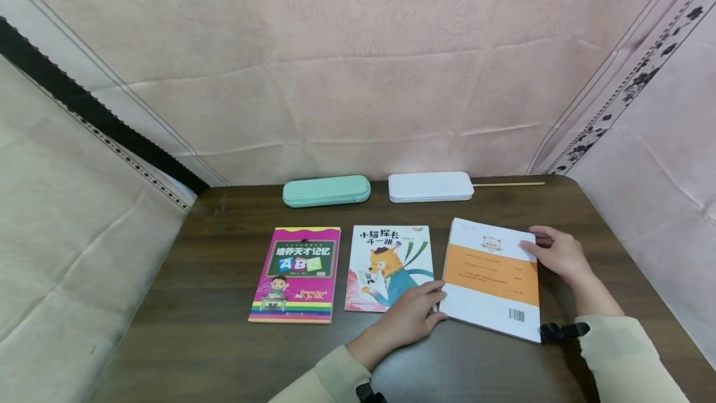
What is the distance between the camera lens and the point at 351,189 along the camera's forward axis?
0.654 m

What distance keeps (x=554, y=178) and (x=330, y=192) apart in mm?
585

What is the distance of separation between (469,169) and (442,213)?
15.8 centimetres

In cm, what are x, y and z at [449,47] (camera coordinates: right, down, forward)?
(13.8, -26.3, 40.9)

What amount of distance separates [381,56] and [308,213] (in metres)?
0.411

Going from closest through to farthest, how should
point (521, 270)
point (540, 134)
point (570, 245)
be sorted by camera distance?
1. point (570, 245)
2. point (521, 270)
3. point (540, 134)

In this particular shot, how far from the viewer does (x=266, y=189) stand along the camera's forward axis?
742 mm

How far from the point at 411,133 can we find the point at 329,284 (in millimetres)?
387

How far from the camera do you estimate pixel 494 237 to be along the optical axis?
573 mm

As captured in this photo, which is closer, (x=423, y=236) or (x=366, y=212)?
(x=423, y=236)

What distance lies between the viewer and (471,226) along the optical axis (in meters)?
0.594

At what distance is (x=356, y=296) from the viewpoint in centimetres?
51.4

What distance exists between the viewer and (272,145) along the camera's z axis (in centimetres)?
60.4

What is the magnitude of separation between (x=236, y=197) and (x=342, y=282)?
1.336 feet

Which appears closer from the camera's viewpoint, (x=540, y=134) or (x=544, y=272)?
(x=544, y=272)

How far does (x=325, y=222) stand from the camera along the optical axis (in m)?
0.634

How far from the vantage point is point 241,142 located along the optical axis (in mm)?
591

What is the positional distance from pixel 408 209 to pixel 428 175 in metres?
0.119

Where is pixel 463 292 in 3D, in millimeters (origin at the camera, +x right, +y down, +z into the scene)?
(194, 189, 500)

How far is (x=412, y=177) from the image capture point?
26.93 inches

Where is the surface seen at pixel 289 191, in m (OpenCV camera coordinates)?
(-0.177, -0.029, 0.662)

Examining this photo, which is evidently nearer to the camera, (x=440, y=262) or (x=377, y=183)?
(x=440, y=262)

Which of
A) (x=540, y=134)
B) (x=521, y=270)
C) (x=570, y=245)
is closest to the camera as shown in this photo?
(x=570, y=245)
